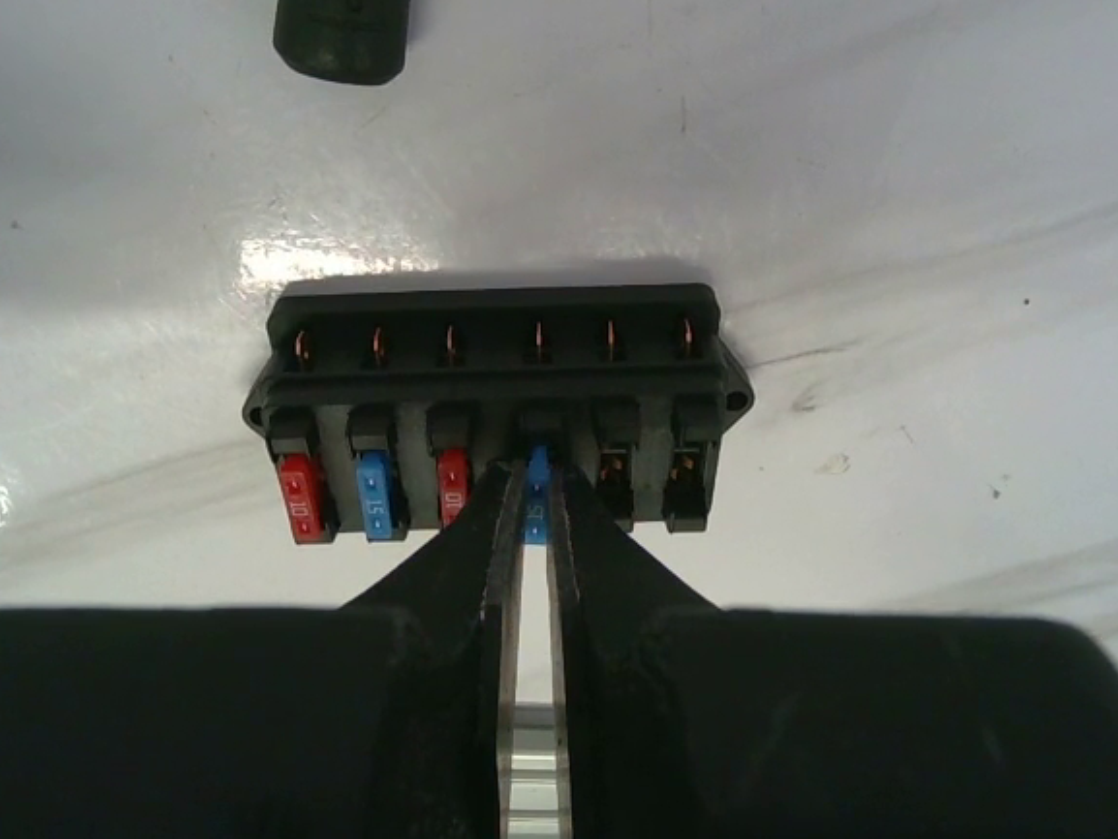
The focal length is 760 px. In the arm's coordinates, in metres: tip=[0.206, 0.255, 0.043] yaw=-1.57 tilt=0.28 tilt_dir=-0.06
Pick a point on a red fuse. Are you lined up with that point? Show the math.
Red fuse: at (301, 475)
Where the gripper would land: (523, 382)
Offset right in the image ~ -0.042 m
Offset up in the image ~ 0.004 m
Image right, in the arm's axes = (cos(yaw), sin(yaw)) = (cos(-1.57), sin(-1.57)) = (0.001, -1.000)
Image up, in the arm's axes = (-sin(yaw), cos(yaw)) = (1.000, 0.001)
Move = offset right * image right + offset up * image up = -0.042 * (0.001, -1.000) + 0.004 * (1.000, 0.001) = (0.004, 0.042) m
New position = tip + move = (0.206, 0.255) + (0.004, 0.042) = (0.210, 0.297) m
Distance to move = sqrt(0.004**2 + 0.042**2) = 0.042 m
Lined up (within 0.02 m)? 0.042 >= 0.02, so no
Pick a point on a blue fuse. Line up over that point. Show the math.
Blue fuse: at (374, 462)
Where the gripper would land: (523, 382)
Offset right in the image ~ -0.028 m
Offset up in the image ~ 0.006 m (measured parallel to the ground, though from here the point appears below the landing spot)
Image right, in the arm's axes = (cos(yaw), sin(yaw)) = (cos(-1.57), sin(-1.57)) = (0.001, -1.000)
Image up, in the arm's axes = (-sin(yaw), cos(yaw)) = (1.000, 0.001)
Move = offset right * image right + offset up * image up = -0.028 * (0.001, -1.000) + 0.006 * (1.000, 0.001) = (0.006, 0.028) m
New position = tip + move = (0.206, 0.255) + (0.006, 0.028) = (0.212, 0.283) m
Distance to move = sqrt(0.006**2 + 0.028**2) = 0.029 m
Lined up before the move (within 0.02 m)? 0.029 >= 0.02, so no
